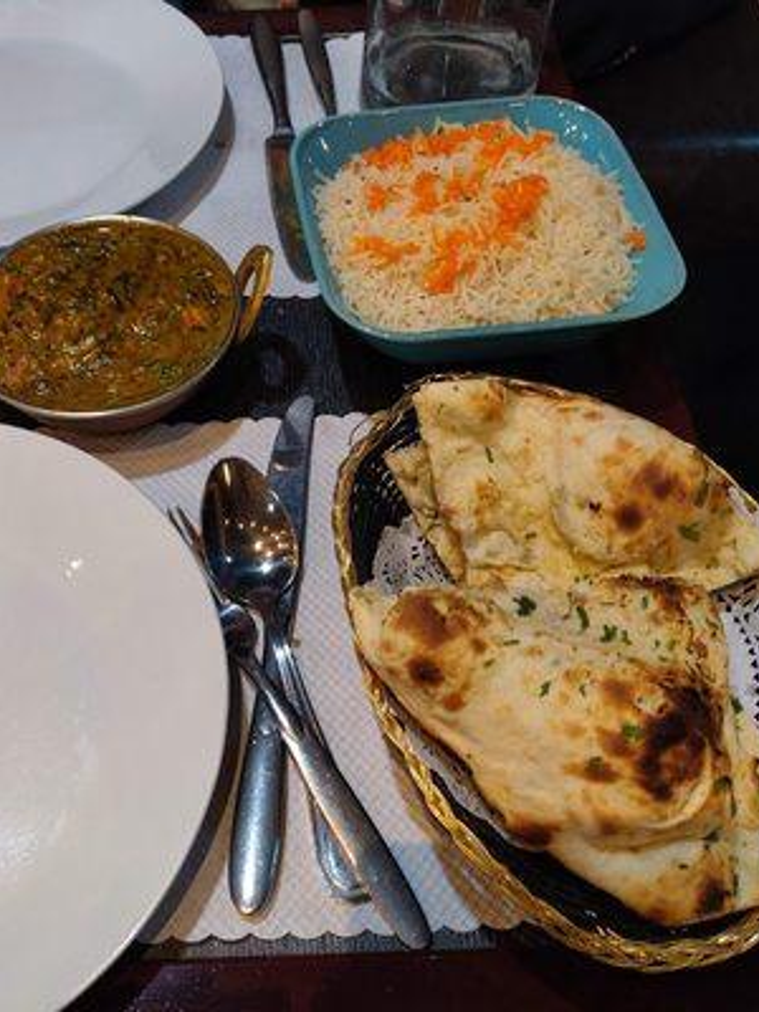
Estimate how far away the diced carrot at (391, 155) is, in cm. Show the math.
Edges: (363, 160), (412, 148)
Physical size across the line of sight: about 2.7 cm
Apparent size = sqrt((412 - 363)^2 + (160 - 148)^2) = 50 px
Focal length: about 1080 px
Distance = focal length * physical size / apparent size = 1080 * 2.7 / 50 = 58.3 cm
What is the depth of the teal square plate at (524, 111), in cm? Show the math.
Edges: (300, 228), (670, 230)
Physical size across the line of sight: about 18.8 cm
Apparent size = sqrt((670 - 300)^2 + (230 - 228)^2) = 370 px
Distance = focal length * physical size / apparent size = 1080 * 18.8 / 370 = 54.9 cm
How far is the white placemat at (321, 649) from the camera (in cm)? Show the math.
Edges: (261, 417), (344, 937)
Physical size across the line of sight: about 20.2 cm
Apparent size = sqrt((344 - 261)^2 + (937 - 417)^2) = 527 px
Distance = focal length * physical size / apparent size = 1080 * 20.2 / 527 = 41.4 cm
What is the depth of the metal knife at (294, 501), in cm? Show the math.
Edges: (288, 406), (339, 896)
Physical size across the line of sight: about 20.5 cm
Apparent size = sqrt((339 - 288)^2 + (896 - 406)^2) = 493 px
Distance = focal length * physical size / apparent size = 1080 * 20.5 / 493 = 44.9 cm
